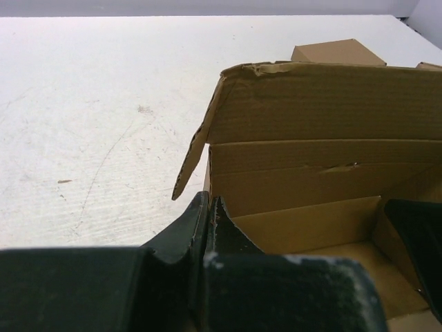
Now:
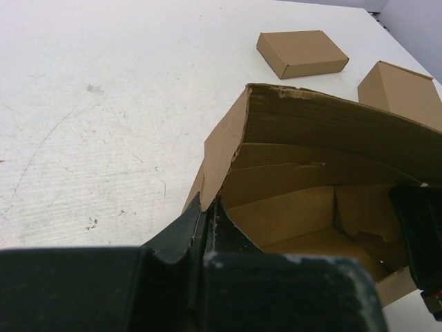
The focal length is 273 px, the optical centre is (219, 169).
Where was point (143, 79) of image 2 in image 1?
[188, 97]
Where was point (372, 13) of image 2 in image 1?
[400, 18]
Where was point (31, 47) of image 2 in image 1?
[85, 76]
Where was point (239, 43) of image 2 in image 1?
[274, 57]
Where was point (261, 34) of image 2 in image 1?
[295, 47]
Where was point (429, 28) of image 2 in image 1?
out of view
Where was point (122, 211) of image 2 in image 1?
hidden
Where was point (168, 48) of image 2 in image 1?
[208, 67]
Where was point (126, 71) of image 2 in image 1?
[172, 91]
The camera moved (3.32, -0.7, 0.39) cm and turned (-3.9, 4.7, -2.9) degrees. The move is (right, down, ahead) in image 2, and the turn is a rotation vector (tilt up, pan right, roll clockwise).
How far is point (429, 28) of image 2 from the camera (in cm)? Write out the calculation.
Same point in image 1: out of view, so can't triangulate
Estimated depth ≈ 59.1 cm
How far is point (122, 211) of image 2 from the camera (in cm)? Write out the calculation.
Same point in image 1: hidden, so can't triangulate
Estimated depth ≈ 25.1 cm
